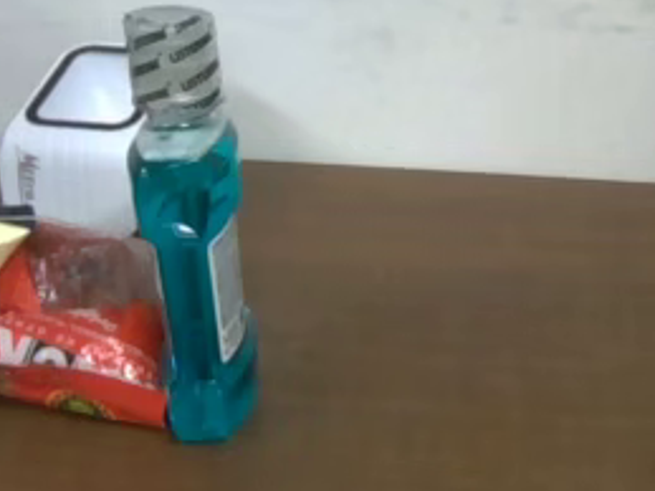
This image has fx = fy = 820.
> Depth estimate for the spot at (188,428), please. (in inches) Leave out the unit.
14
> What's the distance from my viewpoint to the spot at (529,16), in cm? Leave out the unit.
57
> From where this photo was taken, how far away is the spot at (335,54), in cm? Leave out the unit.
61
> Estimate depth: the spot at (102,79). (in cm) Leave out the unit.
57
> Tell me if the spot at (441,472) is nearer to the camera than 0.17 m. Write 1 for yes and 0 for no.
0
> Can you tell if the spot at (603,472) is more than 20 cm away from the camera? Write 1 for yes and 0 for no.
1
